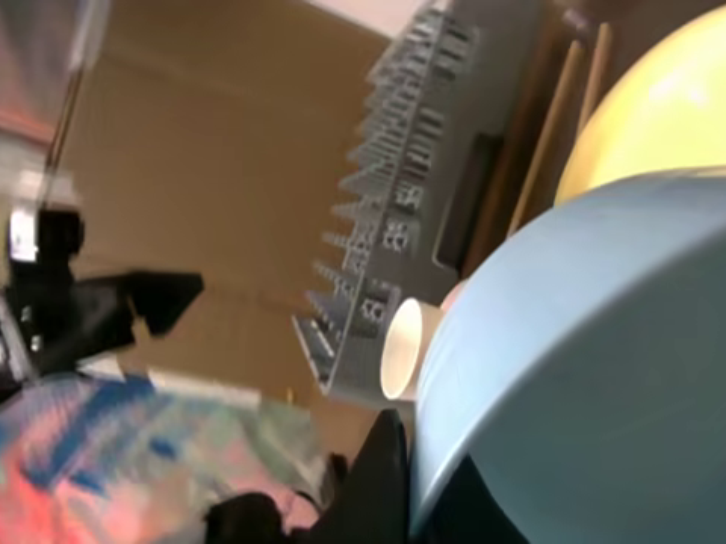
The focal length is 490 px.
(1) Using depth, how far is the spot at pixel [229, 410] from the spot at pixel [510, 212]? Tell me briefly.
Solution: roughly 0.815 m
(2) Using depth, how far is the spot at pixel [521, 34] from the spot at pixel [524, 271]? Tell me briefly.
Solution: roughly 0.532 m
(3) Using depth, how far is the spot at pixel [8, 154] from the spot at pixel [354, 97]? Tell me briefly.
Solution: roughly 0.649 m
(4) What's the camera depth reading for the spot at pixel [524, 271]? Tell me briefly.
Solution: Somewhere near 0.081 m.
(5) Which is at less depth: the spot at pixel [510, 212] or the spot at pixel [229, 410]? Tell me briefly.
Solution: That would be the spot at pixel [510, 212].
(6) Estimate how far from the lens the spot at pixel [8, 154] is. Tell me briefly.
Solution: 0.935 m from the camera.
